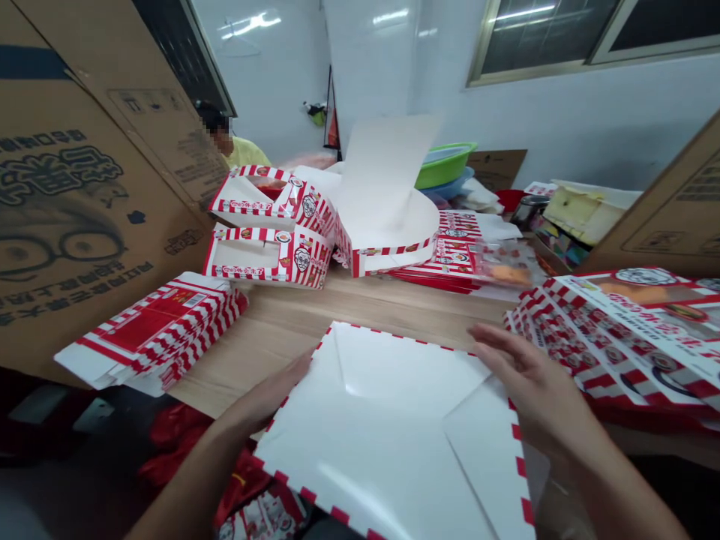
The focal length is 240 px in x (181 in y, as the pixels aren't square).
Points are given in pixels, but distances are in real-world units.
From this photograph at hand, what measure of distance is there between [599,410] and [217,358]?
1.862 feet

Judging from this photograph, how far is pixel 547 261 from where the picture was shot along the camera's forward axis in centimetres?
64.8

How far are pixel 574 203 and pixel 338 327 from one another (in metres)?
0.553

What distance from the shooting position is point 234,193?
0.512 meters

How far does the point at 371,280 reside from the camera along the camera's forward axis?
2.054 feet

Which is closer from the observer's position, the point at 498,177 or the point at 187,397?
the point at 187,397

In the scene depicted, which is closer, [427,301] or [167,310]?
[167,310]

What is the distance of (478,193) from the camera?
2.780ft

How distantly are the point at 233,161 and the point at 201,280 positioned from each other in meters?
1.285

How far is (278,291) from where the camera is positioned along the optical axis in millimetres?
609

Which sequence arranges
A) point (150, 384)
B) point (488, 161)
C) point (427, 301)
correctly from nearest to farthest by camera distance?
1. point (150, 384)
2. point (427, 301)
3. point (488, 161)

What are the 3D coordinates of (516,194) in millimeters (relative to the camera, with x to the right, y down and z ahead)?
(552, -360, 926)

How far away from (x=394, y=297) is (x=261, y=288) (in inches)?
14.00

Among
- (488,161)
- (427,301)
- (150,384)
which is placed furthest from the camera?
(488,161)

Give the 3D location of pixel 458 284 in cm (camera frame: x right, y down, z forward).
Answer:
(22.5, 4.7, 58.5)

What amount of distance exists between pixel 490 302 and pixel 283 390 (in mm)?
478

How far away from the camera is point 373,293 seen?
1.907 ft

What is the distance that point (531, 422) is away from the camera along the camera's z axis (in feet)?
0.720

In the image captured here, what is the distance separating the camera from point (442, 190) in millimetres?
840

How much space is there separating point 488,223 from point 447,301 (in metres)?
0.399

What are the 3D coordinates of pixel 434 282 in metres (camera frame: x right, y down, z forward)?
(0.173, 0.039, 0.591)

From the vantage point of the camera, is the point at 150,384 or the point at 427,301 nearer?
the point at 150,384

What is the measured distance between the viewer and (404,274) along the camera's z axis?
598 mm
